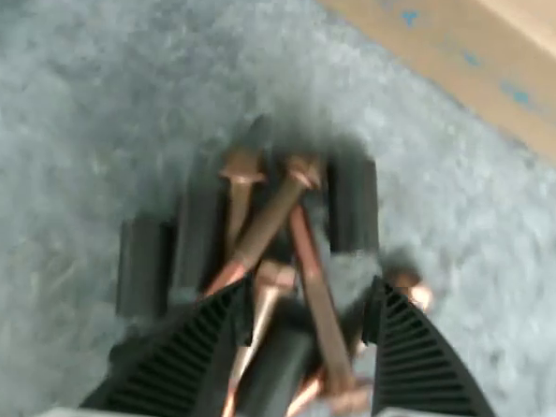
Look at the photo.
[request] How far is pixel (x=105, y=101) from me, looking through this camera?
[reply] Somewhere near 6.6 in.
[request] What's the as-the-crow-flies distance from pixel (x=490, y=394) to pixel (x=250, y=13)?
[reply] 6.9 in or so.
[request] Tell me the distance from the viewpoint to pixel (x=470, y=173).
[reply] That's 6.5 in.
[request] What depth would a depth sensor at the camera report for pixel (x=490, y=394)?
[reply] Roughly 6.3 in.
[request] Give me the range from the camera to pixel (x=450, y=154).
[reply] It's about 6.6 in away.
